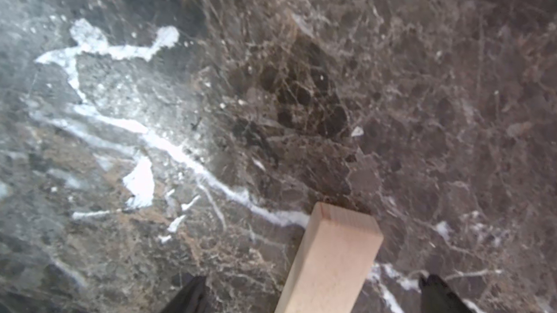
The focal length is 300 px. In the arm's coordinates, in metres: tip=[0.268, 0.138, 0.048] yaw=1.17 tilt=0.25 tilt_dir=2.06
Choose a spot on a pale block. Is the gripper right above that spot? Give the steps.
Pale block: at (342, 240)
Where the gripper would land: (304, 231)
Error right in the image ≈ 0.015 m
Error up in the image ≈ -0.001 m
Image right, in the arm's axes = (cos(yaw), sin(yaw)) = (cos(1.17), sin(1.17)) = (0.390, 0.921)
Image up, in the arm's axes = (-sin(yaw), cos(yaw)) = (-0.921, 0.390)
Move = error right · image right + error up · image up = 0.015 · (0.390, 0.921) + (-0.001) · (-0.921, 0.390) = (0.007, 0.013) m
Target = tip + move = (0.268, 0.138) + (0.007, 0.013) = (0.275, 0.151) m
Length of the move = √(0.007² + 0.013²) = 0.015 m
Lined up (within 0.02 m)? 0.015 < 0.02, so yes
